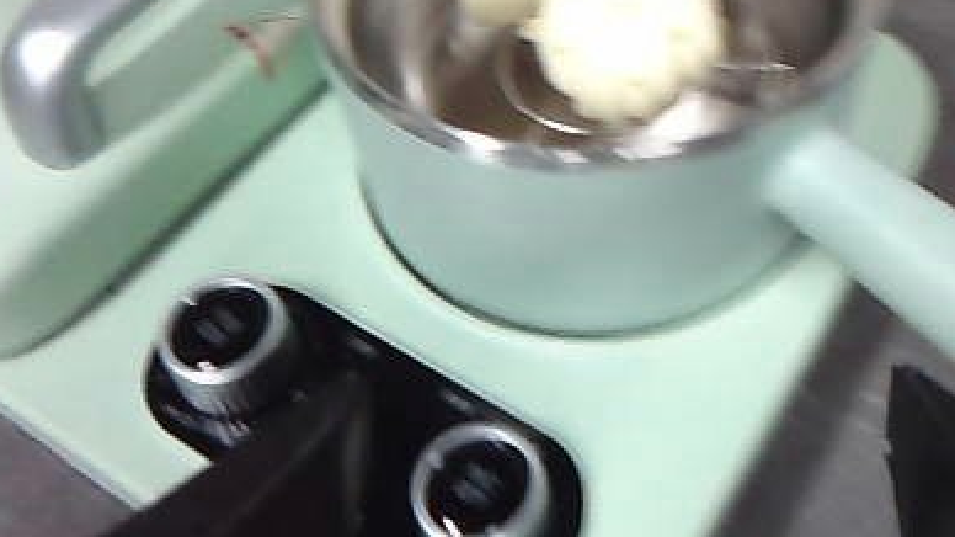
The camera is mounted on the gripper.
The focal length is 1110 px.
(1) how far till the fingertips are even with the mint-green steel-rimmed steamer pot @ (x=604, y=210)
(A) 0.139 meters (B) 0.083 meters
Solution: (A)
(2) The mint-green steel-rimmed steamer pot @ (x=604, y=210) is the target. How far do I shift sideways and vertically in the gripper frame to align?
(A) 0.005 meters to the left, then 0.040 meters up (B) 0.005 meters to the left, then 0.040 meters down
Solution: (B)
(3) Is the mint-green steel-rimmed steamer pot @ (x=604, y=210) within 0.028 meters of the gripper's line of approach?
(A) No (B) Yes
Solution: (A)
